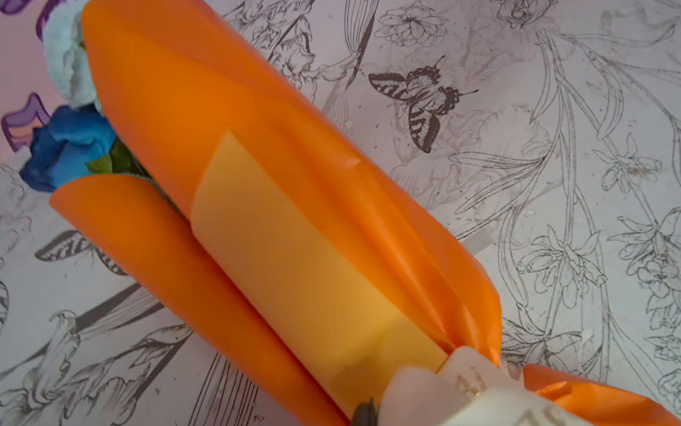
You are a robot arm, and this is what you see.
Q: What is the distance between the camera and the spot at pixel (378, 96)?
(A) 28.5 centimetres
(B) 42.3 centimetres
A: A
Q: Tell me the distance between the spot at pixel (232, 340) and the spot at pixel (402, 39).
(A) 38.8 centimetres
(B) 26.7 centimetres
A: B
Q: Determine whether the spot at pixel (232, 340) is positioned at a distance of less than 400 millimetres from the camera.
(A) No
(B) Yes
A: B
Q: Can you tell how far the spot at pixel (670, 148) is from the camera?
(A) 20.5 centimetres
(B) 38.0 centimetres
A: A
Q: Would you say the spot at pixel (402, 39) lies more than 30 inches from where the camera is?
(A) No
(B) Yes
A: A
